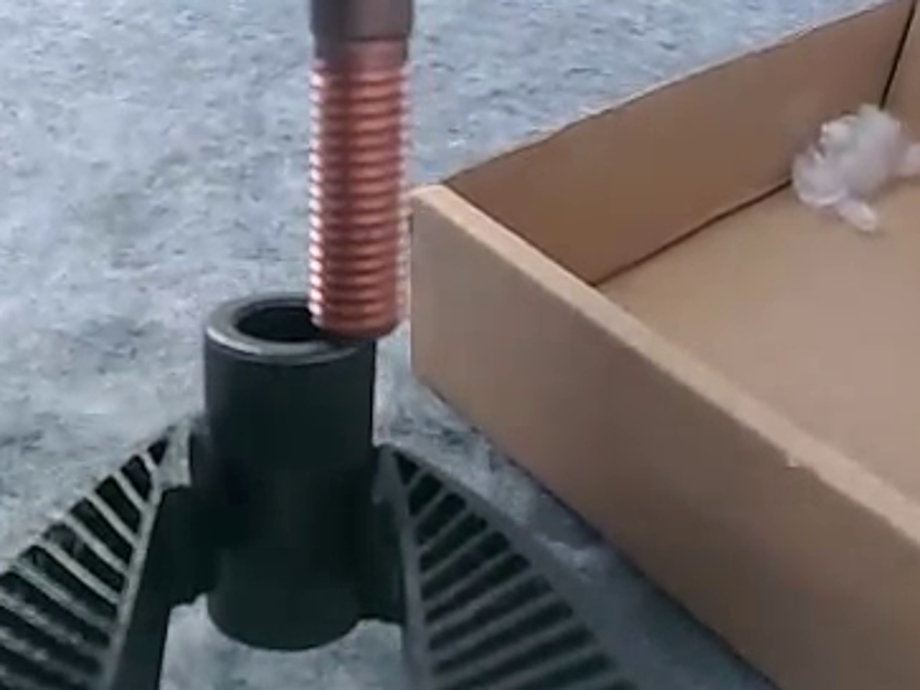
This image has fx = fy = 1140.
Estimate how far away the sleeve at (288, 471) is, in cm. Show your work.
True size ≈ 3.7 cm
Endpoints: (272, 295), (304, 648)
Size in pixels = √((304 - 272)² + (648 - 295)²) = 354 px
Distance = focal length · true size / size in pixels = 1140 · 3.7 / 354 = 11.9 cm
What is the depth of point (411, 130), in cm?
29.2
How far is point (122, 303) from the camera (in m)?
0.221
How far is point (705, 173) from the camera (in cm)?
23.7
